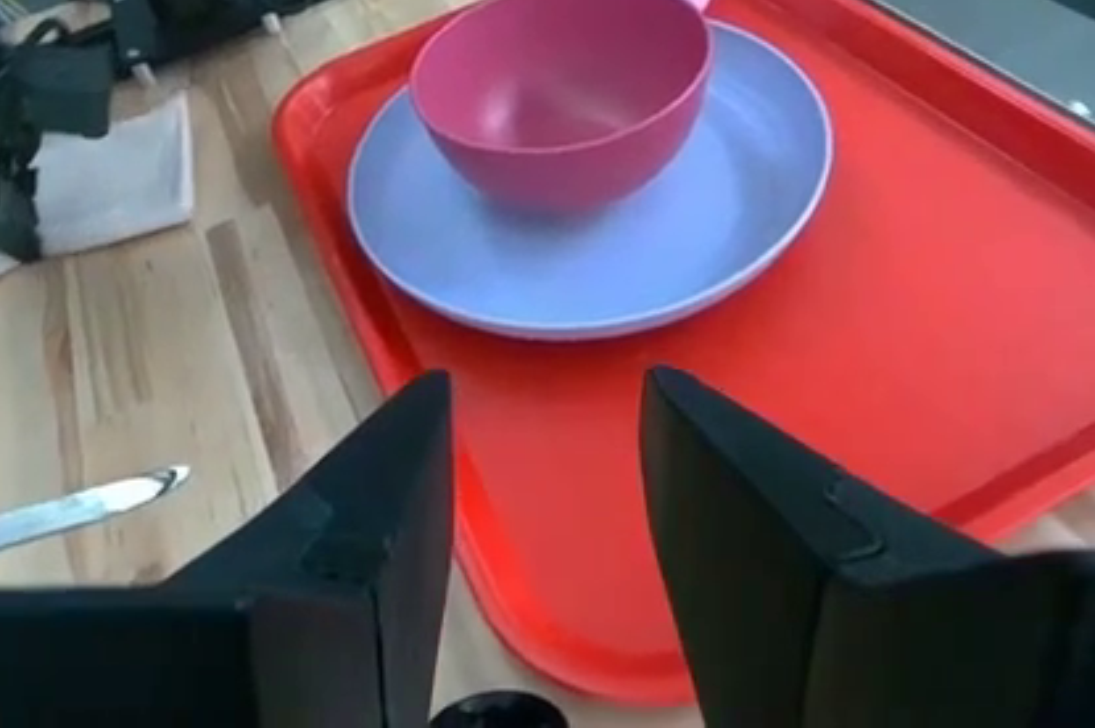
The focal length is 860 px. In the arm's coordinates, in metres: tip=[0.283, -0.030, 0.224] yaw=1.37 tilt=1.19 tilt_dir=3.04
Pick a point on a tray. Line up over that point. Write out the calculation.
Tray: at (1083, 307)
Going straight down, the gripper lands: below the picture
Gap right in the picture ≈ 0.206 m
Gap up in the picture ≈ 0.184 m
Picture right, in the arm's axes = (cos(yaw), sin(yaw)) = (cos(1.37), sin(1.37)) = (0.199, 0.980)
Picture up, in the arm's axes = (-sin(yaw), cos(yaw)) = (-0.980, 0.199)
Move = gap right × picture right + gap up × picture up = 0.206 × (0.199, 0.980) + 0.184 × (-0.980, 0.199) = (-0.139, 0.238) m
Target = tip + move = (0.283, -0.030) + (-0.139, 0.238) = (0.144, 0.208) m
Distance to move = √((-0.139)² + 0.238²) = 0.276 m
Lined up before moving (within 0.02 m)? 0.276 ≥ 0.02, so no
